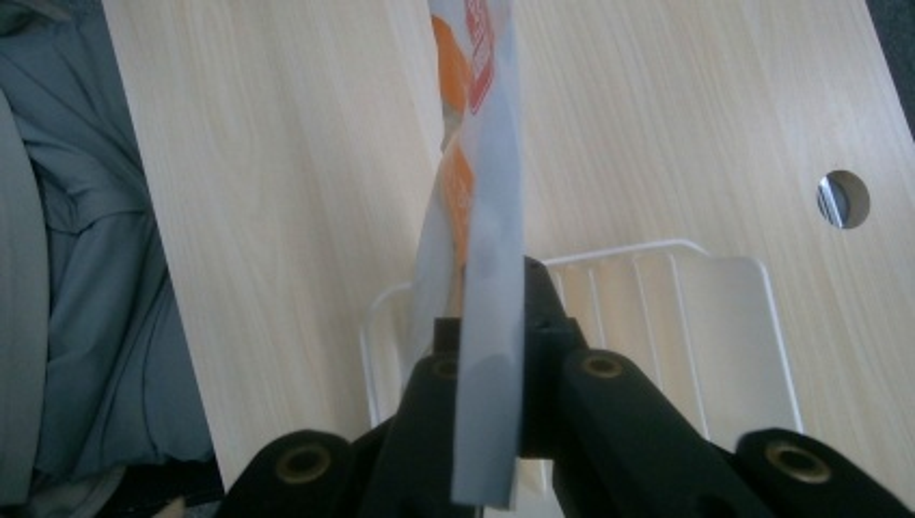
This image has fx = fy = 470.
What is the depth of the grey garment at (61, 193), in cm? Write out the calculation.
True size ≈ 36.1 cm
Edge pixels: (24, 36), (125, 462)
Apparent size = √((125 - 24)² + (462 - 36)²) = 438 px
Distance from the camera = focal length · true size / apparent size = 470 · 36.1 / 438 = 38.7 cm
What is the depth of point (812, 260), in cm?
36.8
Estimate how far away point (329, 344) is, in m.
0.320
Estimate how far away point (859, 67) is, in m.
0.386
